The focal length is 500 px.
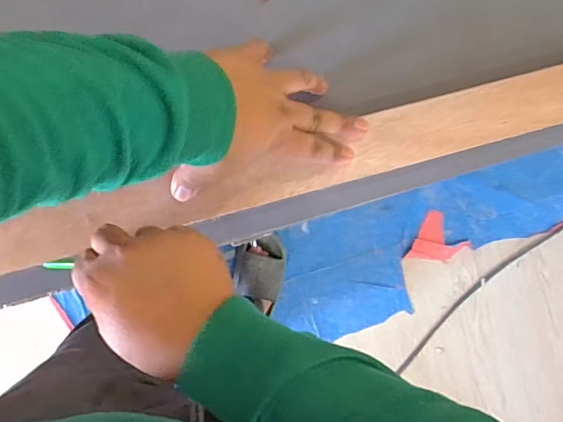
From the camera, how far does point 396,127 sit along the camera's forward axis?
0.438m

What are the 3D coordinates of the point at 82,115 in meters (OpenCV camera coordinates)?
(-0.084, -0.040, 0.207)

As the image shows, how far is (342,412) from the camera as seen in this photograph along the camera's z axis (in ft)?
0.929

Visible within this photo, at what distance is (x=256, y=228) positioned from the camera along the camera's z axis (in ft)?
1.489

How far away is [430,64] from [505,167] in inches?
35.19

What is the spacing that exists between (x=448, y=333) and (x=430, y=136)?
3.456 ft

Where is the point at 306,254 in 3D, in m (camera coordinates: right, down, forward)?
(0.061, 0.105, 1.271)

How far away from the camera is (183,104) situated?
25.5cm

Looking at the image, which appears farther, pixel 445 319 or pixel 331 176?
pixel 445 319

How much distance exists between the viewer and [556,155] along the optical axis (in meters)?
1.283

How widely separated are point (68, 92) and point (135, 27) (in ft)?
0.770

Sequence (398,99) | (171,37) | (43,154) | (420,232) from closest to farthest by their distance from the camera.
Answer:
1. (43,154)
2. (171,37)
3. (398,99)
4. (420,232)

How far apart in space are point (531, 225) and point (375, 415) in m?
1.211

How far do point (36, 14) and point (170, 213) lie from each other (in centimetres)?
19.8

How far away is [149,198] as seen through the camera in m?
0.410

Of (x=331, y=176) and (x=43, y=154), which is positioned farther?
(x=331, y=176)

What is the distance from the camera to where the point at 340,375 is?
29.3 centimetres

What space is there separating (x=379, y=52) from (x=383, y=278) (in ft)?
3.075

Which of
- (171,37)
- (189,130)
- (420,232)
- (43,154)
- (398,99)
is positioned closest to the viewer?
(43,154)

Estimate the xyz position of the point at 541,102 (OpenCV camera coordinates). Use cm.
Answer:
(23.5, -9.9, 45.2)

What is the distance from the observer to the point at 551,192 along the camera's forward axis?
1.283m

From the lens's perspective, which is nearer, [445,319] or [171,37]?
[171,37]

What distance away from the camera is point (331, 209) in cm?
45.7
